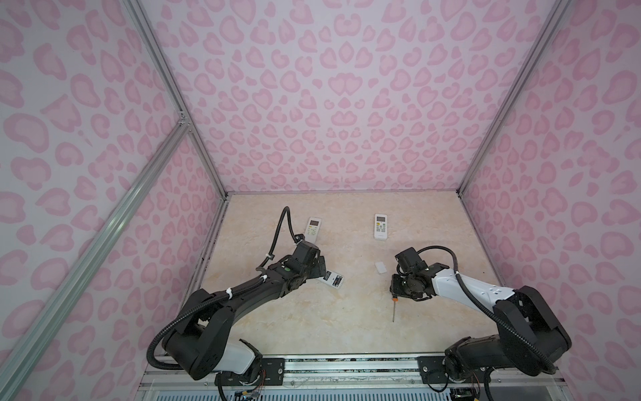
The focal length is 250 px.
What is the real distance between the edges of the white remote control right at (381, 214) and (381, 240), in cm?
12.5
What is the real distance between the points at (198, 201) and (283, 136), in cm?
45.6
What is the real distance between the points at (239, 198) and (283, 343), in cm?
69.6
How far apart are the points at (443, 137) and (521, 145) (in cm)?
27.2
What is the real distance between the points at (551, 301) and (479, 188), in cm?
53.5
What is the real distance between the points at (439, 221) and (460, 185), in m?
0.256
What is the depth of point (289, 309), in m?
0.874
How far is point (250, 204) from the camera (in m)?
1.188
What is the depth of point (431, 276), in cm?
63.6
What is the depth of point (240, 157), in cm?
110.0
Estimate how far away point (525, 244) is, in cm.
89.3
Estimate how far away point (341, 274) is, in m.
0.951
